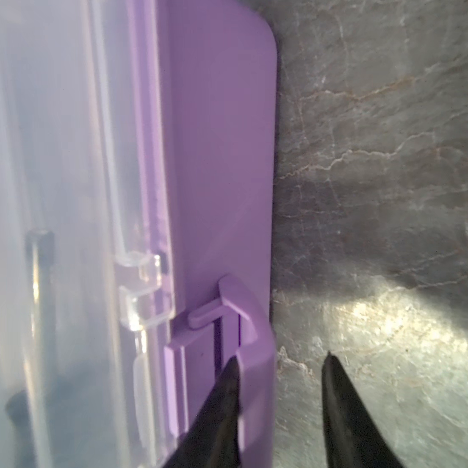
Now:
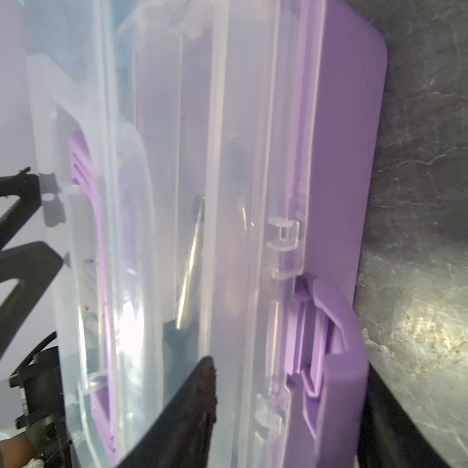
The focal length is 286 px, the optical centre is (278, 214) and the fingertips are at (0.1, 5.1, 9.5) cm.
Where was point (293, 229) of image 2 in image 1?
[151, 266]
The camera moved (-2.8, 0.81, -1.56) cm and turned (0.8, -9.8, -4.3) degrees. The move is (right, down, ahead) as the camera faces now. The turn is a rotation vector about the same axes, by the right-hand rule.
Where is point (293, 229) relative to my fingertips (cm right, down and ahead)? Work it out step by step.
In image 1: (151, 266)
Lens distortion: small
With the camera's turn undone = (151, 266) rotated by (-0.8, 9.8, 4.3) degrees = (202, 260)
Parallax in x = 202 - 293 = -91 px
Pixels from centre = 202 - 278 = -76 px
Depth = (focal length × move right - pixels from centre × move ahead) / parallax = (286 × (-2.8) - (-76) × (-1.56)) / (-91) = (-800.8 - 118.56) / (-91) = -919.36 / (-91) = 10.1 cm
Right of the camera = (x - centre x) × depth / focal length = (293 - 278) × 10.1 / 286 = 0.5 cm
Down from the camera = (y - centre y) × depth / focal length = (229 - 214) × 10.1 / 286 = 0.5 cm
From the fingertips = (right, down, depth) - fingertips = (0.5, 0.5, 10.1) - (0.1, 5.1, 9.5) = (0.4, -4.6, 0.6) cm
Would closing now pinch that exact spot? no
